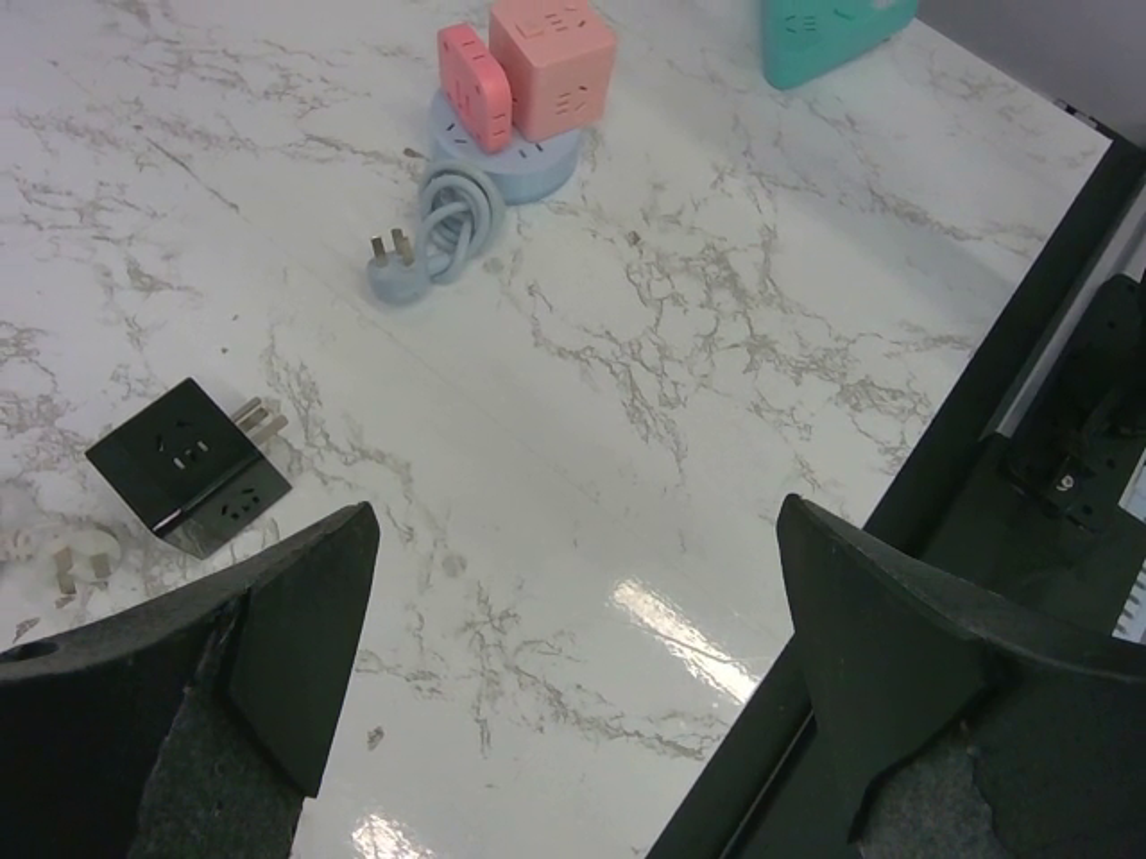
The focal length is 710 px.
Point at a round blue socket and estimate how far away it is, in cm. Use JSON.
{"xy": [527, 170], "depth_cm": 45.1}
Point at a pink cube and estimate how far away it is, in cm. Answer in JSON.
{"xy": [555, 49], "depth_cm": 41.2}
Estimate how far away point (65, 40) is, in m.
0.486
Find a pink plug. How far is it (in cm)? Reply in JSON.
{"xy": [475, 85], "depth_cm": 40.6}
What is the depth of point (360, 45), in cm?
51.4
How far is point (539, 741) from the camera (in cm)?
35.5
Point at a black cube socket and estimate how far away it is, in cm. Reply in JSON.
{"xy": [181, 464], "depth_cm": 32.9}
